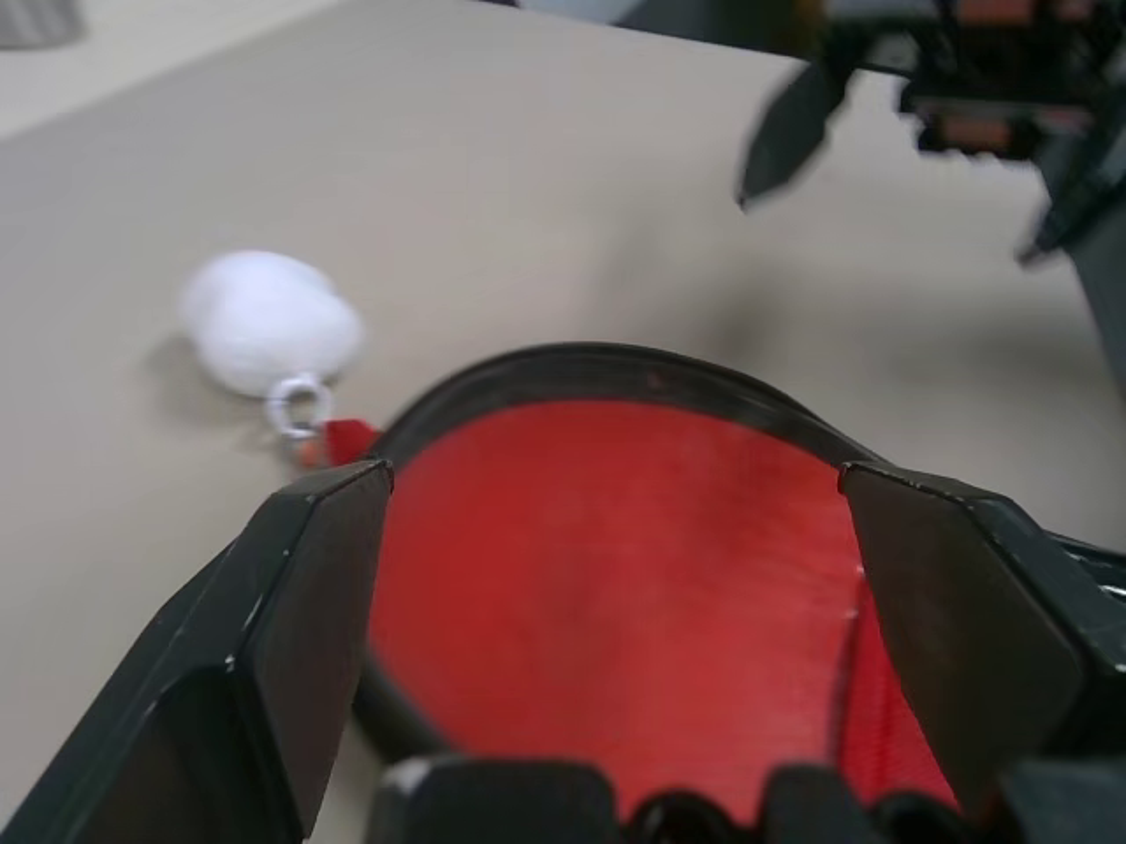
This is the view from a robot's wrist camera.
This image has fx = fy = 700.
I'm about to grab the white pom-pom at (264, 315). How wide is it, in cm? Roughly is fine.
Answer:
5
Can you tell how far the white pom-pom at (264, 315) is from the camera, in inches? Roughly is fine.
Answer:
10
